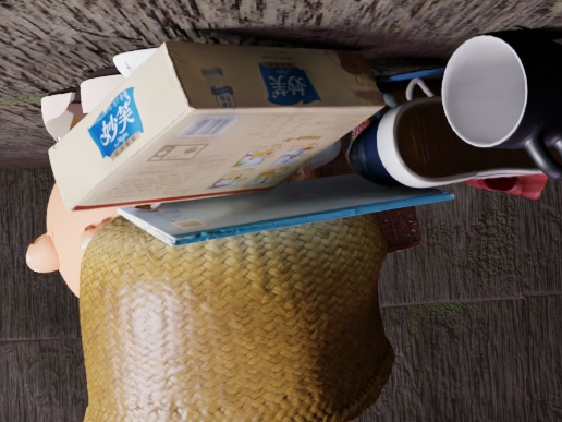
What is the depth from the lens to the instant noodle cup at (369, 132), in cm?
107.1
